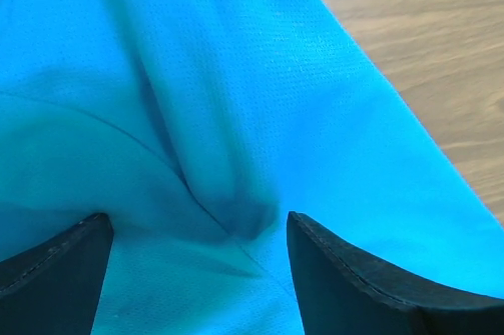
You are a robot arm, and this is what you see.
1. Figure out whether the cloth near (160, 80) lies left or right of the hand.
Looks like left.
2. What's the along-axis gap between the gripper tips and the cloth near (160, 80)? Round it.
Roughly 1 in.
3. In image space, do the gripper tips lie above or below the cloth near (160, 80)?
The gripper tips appear below the cloth near (160, 80) in the image.
